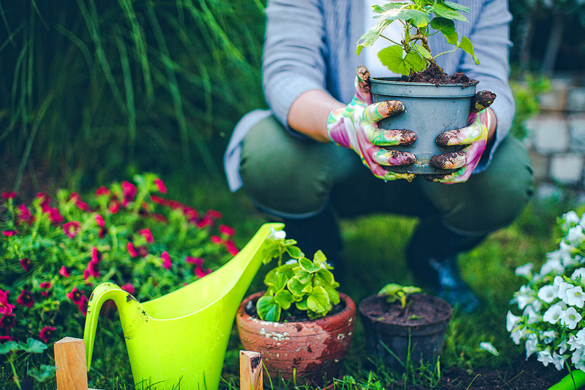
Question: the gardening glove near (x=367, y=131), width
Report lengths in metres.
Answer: 0.096 metres

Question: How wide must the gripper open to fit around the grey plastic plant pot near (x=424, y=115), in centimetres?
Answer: 13.1 centimetres

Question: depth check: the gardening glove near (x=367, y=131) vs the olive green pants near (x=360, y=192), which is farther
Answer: the olive green pants

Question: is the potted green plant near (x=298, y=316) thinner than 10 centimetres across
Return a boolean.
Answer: false

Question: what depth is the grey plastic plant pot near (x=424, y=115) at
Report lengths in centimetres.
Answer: 98.7 centimetres

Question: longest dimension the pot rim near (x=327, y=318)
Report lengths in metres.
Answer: 0.171 metres

